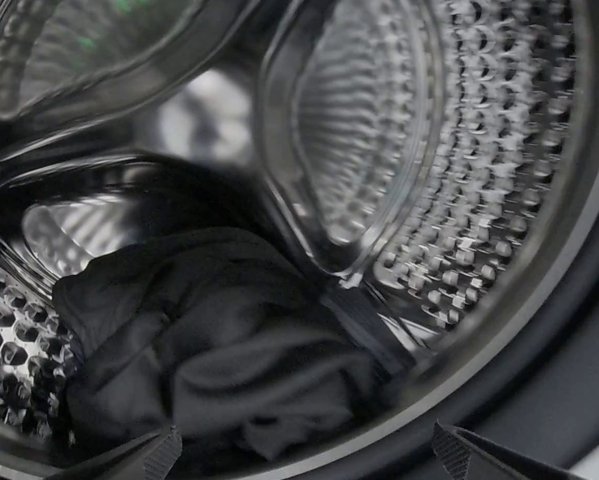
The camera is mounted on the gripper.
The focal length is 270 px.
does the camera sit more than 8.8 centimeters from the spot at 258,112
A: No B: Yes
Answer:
B
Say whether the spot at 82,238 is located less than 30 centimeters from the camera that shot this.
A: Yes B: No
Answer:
A
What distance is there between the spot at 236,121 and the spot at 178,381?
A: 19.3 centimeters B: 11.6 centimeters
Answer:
A
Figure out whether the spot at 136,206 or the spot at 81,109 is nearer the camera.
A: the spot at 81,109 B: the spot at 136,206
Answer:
A
